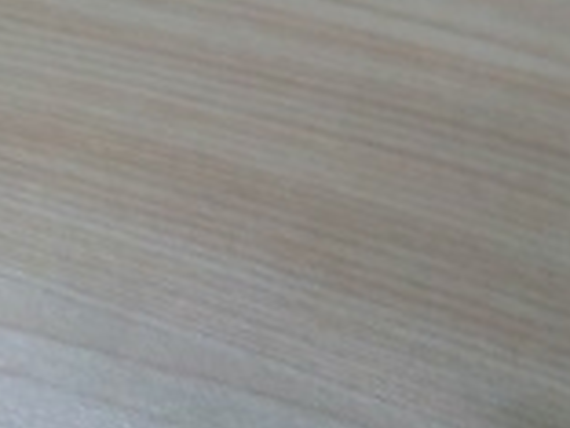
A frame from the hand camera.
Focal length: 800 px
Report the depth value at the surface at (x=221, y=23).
17.2 cm
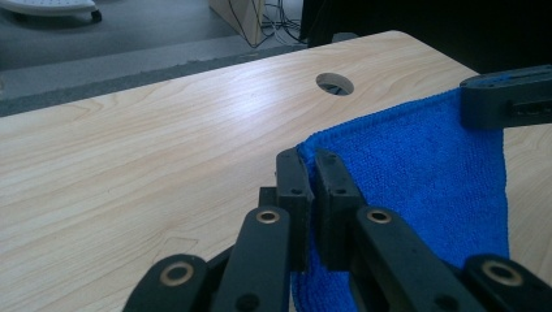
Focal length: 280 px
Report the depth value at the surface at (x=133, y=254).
18.1 cm
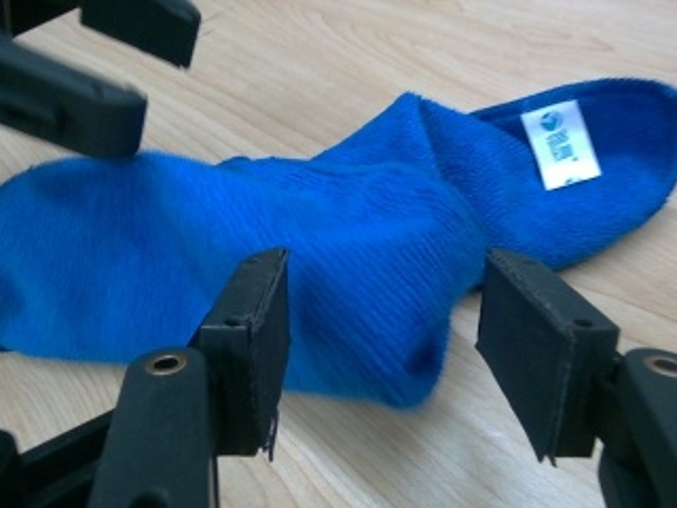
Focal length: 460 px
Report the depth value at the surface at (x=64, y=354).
17.1 cm
